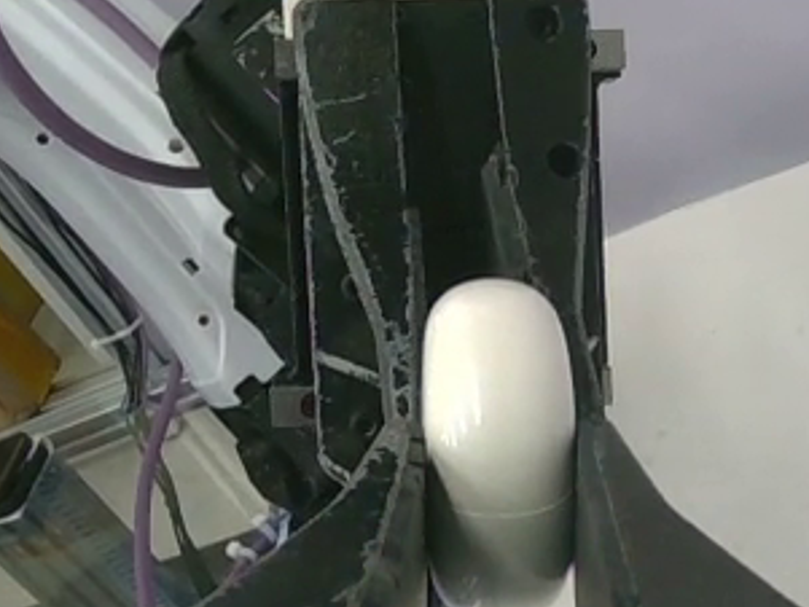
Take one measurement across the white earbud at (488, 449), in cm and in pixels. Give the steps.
Real span ~ 1.9 cm
Edges: (428, 449), (573, 449)
Span in pixels = 573 - 428 = 145 px
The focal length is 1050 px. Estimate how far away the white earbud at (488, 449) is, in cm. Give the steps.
Distance = focal length * real span / span in pixels = 1050 * 1.9 / 145 = 13.8 cm
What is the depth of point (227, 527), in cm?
77.4
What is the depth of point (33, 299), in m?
0.970
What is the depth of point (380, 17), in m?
0.209
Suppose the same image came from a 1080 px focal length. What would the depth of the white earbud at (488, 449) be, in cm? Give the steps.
Distance = focal length * real span / span in pixels = 1080 * 1.9 / 145 = 14.2 cm
